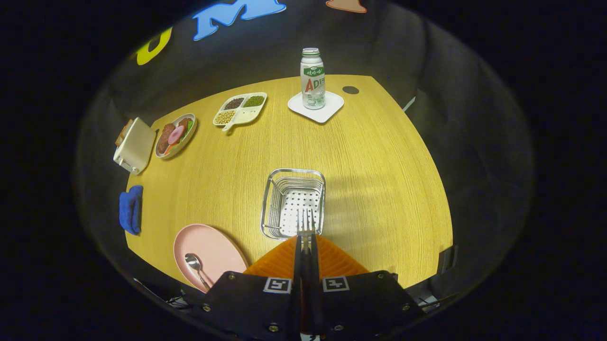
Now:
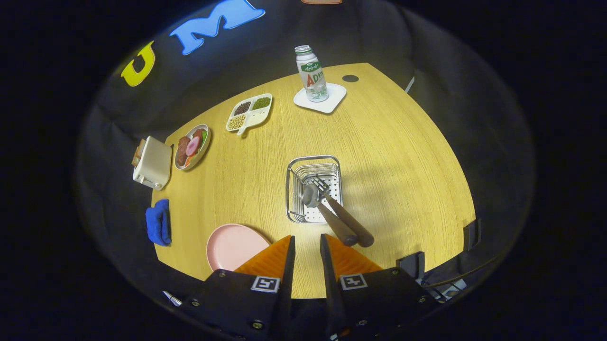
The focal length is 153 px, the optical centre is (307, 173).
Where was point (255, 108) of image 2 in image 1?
[247, 105]
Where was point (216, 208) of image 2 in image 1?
[188, 205]
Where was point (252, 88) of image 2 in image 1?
[249, 84]
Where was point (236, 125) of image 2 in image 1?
[224, 120]
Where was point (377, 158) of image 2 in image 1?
[363, 177]
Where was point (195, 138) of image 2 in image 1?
[180, 127]
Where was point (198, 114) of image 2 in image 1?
[189, 103]
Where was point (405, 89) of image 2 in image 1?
[403, 108]
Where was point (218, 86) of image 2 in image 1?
[216, 76]
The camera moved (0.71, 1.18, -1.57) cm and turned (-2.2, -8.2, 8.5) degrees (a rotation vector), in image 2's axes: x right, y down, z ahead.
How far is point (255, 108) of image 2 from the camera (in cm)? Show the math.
In image 1: (247, 105)
Lens distortion: too large to triangulate
Depth ≈ 42.1 cm
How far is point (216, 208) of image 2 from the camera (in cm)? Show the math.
In image 1: (188, 205)
Lens distortion: too large to triangulate
Depth ≈ 31.7 cm
